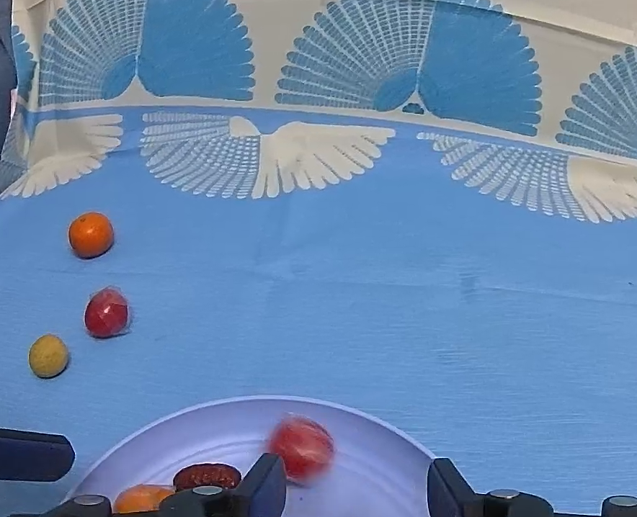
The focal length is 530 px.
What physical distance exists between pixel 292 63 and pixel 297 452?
434 millimetres

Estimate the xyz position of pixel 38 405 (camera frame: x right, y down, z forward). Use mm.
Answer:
(-176, 85, 297)

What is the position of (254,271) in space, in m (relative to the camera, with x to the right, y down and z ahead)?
(-0.047, 0.009, 0.394)

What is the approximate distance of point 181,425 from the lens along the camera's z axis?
0.257 metres

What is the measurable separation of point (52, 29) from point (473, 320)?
1.821 feet

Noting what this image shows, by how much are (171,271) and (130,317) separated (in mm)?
58

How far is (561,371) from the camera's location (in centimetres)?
30.2

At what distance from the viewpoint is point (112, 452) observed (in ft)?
0.782

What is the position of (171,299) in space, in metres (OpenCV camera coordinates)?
(-0.104, 0.027, 0.373)

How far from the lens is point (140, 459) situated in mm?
245

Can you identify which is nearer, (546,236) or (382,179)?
(546,236)

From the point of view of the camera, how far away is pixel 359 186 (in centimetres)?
48.5

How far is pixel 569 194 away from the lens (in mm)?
476

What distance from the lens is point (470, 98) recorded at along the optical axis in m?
0.543

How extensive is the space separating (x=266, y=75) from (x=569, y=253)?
0.357 metres

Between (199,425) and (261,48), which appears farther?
(261,48)

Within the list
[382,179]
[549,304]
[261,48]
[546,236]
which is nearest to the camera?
[549,304]

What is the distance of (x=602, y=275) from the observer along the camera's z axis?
0.378 m

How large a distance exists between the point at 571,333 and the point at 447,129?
29.3 centimetres

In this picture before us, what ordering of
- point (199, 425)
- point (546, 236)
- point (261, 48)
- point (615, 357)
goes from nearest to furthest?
point (199, 425) < point (615, 357) < point (546, 236) < point (261, 48)

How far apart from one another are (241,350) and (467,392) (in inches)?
5.49

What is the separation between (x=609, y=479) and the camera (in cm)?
23.8

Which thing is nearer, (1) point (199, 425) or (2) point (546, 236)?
(1) point (199, 425)
